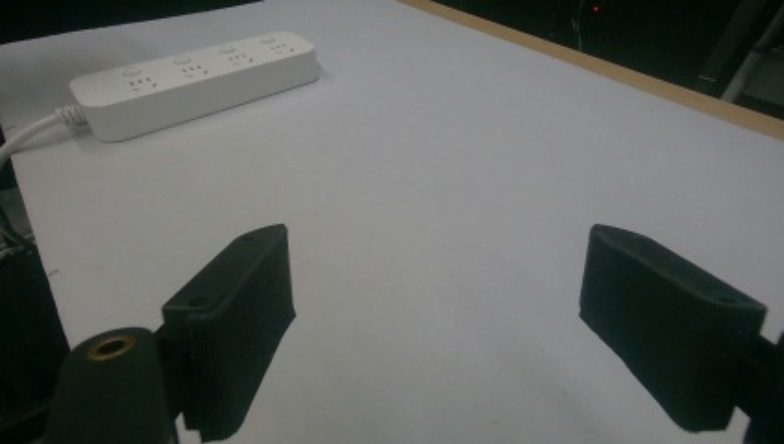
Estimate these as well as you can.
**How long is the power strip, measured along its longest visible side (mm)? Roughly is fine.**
about 194mm

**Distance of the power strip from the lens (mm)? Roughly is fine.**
about 310mm

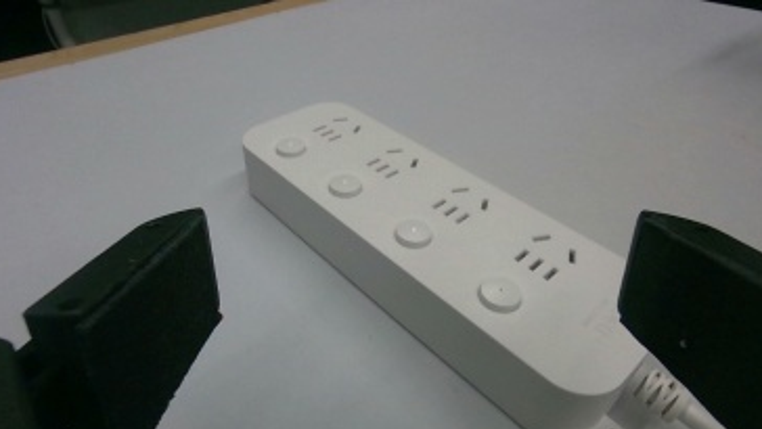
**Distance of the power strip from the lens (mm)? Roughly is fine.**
about 159mm

